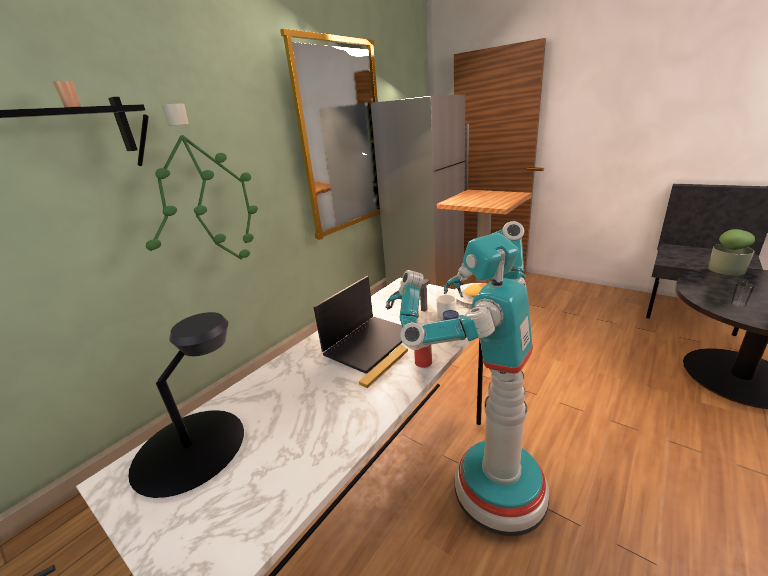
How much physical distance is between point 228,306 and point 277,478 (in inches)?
65.25

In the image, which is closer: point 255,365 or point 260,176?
point 260,176

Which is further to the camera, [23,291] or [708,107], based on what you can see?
[708,107]

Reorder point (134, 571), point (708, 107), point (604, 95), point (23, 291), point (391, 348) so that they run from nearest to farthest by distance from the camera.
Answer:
point (134, 571), point (391, 348), point (23, 291), point (708, 107), point (604, 95)

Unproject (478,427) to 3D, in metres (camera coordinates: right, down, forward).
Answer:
(0.526, 0.776, 2.075)

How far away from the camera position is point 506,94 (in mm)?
3288

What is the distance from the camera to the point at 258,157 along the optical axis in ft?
7.908

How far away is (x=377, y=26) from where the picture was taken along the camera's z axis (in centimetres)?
302.6

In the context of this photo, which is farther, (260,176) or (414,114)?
(414,114)

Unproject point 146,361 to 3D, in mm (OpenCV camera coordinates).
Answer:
(-1340, 415, 2106)

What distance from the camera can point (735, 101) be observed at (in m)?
2.524

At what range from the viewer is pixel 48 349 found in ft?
5.723

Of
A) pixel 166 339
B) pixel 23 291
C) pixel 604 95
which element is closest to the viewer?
pixel 23 291

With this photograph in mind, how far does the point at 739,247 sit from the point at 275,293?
296.5 centimetres

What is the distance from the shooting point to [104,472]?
1082mm

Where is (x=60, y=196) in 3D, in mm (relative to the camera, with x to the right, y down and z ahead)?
(-1449, -410, 1671)

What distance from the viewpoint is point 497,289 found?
127.0 centimetres

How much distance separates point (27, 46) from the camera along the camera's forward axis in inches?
59.05

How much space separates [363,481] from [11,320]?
68.23 inches

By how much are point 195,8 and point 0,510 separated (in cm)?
261.8

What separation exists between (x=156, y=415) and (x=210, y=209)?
1263mm

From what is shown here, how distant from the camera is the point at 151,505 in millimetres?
974

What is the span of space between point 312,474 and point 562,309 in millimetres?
2742
